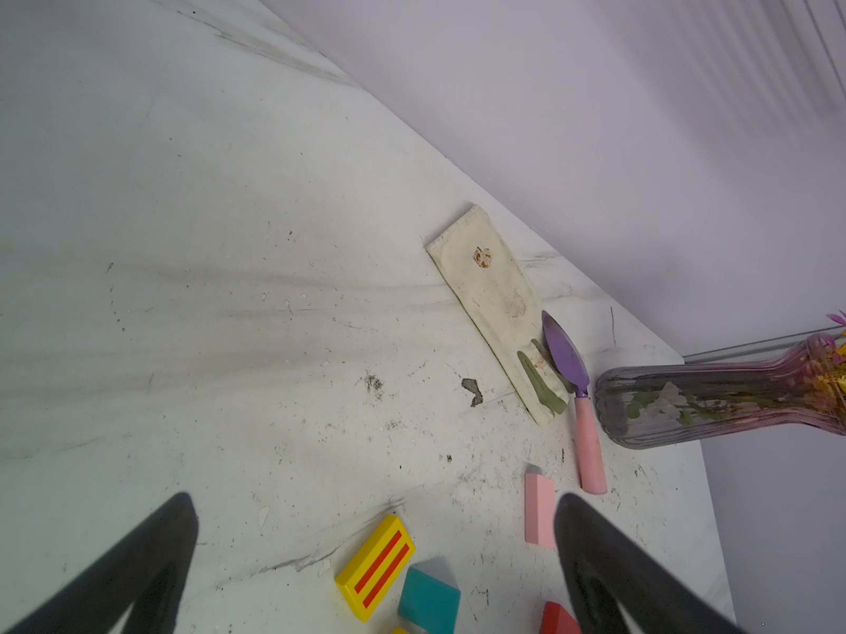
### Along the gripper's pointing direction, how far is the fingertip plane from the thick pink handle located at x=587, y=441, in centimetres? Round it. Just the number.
25

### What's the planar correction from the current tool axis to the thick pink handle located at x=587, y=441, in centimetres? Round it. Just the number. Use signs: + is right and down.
+25, +23

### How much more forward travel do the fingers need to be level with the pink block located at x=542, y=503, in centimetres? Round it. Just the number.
18

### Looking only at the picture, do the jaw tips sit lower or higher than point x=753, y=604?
higher

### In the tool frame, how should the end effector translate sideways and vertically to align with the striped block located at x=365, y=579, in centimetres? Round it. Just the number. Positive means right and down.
-1, +17

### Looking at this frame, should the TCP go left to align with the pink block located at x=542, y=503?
no

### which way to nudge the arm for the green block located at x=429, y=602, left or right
right

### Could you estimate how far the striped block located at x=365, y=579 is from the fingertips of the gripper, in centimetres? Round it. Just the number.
19

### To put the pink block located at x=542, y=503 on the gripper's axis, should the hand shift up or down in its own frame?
down

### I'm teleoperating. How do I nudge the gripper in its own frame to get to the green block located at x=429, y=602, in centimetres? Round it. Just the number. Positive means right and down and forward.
+4, +21, +8

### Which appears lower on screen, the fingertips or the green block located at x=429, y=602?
the green block located at x=429, y=602

